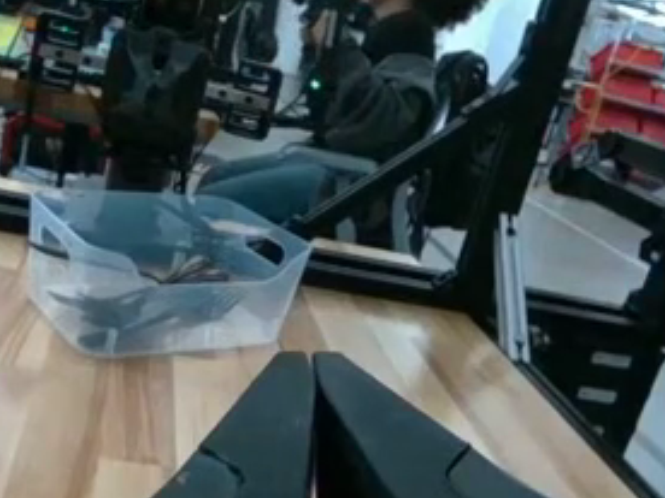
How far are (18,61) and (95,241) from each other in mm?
1319

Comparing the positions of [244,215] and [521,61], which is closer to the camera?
[244,215]

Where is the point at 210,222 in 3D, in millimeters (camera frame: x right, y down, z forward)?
(-108, -23, 675)

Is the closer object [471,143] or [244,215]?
[244,215]

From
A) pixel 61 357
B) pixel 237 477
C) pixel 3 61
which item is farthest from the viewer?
pixel 3 61

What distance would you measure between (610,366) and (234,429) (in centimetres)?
86.6

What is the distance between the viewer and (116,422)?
1.505 ft

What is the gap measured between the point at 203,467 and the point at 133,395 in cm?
44.7

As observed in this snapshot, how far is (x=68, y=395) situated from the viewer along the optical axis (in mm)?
473

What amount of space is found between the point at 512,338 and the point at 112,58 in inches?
17.47

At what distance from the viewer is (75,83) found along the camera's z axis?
57.9cm

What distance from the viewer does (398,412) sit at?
8.5 cm

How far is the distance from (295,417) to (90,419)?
0.407 metres

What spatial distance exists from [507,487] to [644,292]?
0.910 meters

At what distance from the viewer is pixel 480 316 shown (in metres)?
0.819

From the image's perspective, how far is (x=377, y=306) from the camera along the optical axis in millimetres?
782

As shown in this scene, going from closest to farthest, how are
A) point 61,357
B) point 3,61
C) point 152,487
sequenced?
point 152,487 → point 61,357 → point 3,61

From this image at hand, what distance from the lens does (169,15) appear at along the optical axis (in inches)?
22.33

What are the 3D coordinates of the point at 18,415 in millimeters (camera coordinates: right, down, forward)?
(-185, 98, 438)

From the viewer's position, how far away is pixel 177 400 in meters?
0.503

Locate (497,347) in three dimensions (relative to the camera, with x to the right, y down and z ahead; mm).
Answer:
(152, 93, 757)

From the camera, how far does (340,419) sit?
8.5cm

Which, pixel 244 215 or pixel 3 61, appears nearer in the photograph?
pixel 244 215
